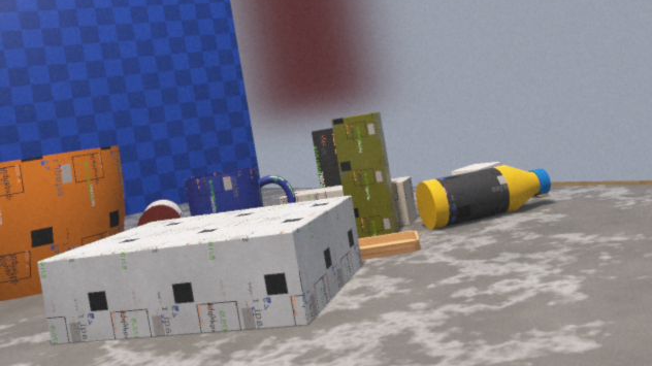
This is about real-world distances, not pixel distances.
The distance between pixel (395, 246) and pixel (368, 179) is 11 cm.
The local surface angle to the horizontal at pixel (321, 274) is 90°.
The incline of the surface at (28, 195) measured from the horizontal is 87°.
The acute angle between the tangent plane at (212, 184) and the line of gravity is 0°.
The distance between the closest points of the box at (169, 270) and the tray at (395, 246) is 2 cm.
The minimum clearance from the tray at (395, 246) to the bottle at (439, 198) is 4 cm.
